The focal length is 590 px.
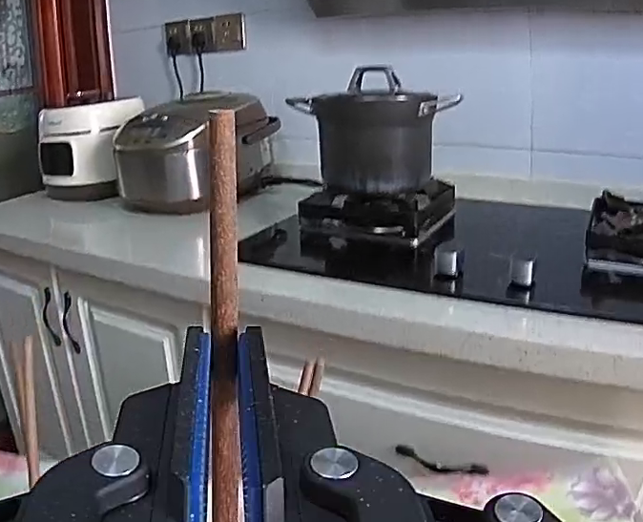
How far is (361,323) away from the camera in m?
0.707

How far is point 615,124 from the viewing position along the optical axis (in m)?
1.016

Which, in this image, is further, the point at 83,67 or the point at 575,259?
the point at 83,67

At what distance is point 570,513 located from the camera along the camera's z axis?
48.0 centimetres

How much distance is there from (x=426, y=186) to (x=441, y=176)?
277mm

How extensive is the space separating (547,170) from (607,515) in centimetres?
78.6

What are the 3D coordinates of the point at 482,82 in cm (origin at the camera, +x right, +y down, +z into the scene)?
(33.2, -34.7, 111.9)

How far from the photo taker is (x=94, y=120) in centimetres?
122.3

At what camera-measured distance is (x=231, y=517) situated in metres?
0.116

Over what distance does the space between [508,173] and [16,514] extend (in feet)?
3.898

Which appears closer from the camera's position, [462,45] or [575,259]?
[575,259]

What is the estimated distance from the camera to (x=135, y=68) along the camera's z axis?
154.4 centimetres

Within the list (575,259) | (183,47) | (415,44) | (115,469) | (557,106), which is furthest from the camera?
(183,47)

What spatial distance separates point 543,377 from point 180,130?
0.785 metres

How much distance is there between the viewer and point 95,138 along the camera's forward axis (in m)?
1.228

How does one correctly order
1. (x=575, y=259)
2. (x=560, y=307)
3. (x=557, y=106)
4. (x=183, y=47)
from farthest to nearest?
(x=183, y=47) > (x=557, y=106) > (x=575, y=259) > (x=560, y=307)

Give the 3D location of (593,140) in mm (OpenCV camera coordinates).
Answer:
(540, -217, 1049)

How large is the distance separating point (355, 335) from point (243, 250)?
27.0 cm

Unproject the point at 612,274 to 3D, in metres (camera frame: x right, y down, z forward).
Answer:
(0.403, 0.026, 0.742)

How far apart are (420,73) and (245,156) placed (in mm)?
406

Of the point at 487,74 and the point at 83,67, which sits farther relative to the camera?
the point at 83,67

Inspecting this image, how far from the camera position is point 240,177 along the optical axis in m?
1.200

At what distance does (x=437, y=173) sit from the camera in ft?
4.039
